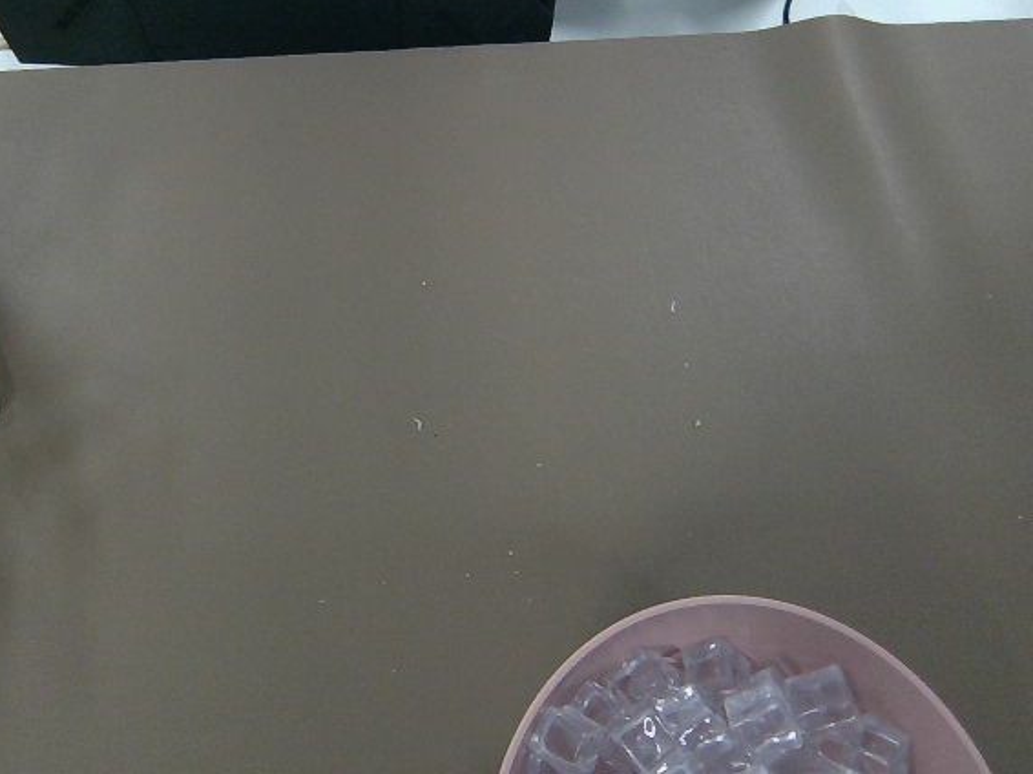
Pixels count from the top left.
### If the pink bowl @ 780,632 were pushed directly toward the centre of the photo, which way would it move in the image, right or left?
Left.

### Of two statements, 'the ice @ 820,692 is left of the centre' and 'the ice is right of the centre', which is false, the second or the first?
The first.

